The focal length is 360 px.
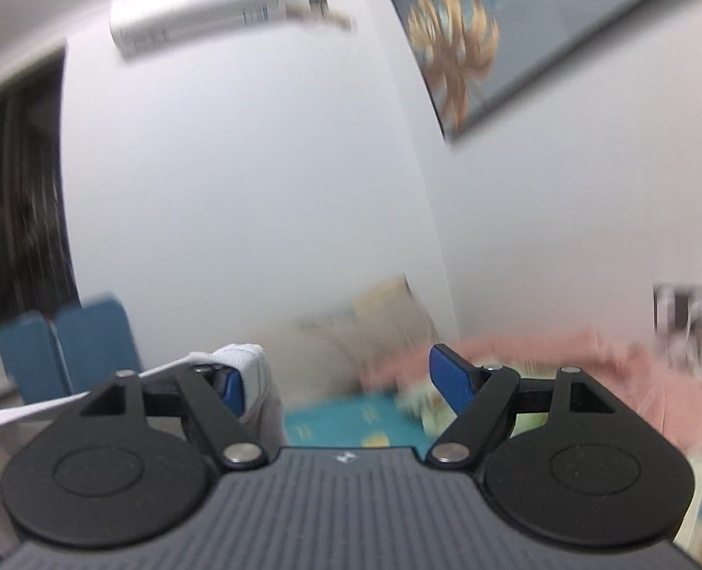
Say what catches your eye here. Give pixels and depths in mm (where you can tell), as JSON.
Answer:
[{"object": "pink blanket", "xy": [629, 372], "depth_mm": 433}, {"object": "bed", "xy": [342, 424], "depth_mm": 924}, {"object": "garment", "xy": [246, 357]}]

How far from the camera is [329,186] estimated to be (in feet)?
4.380

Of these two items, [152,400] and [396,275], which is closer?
[152,400]

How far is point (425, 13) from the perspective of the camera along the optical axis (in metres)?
0.893

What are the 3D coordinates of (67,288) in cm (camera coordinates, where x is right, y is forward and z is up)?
(-123.2, 118.1, -3.5)

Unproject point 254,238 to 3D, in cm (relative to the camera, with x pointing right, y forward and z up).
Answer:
(-36.3, 128.8, 17.3)

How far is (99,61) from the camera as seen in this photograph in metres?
1.077

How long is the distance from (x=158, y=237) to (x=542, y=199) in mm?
1301

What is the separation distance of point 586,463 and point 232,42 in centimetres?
168.5

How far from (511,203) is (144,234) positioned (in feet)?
4.245

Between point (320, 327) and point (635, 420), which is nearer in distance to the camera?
point (635, 420)

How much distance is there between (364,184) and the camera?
1361 millimetres

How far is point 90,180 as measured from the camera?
1.133 meters

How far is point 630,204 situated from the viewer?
0.523 m

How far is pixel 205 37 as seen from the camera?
1.180 m

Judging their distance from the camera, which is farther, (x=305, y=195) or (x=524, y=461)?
(x=305, y=195)

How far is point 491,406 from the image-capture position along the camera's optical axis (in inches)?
2.92

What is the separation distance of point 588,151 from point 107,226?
5.235ft
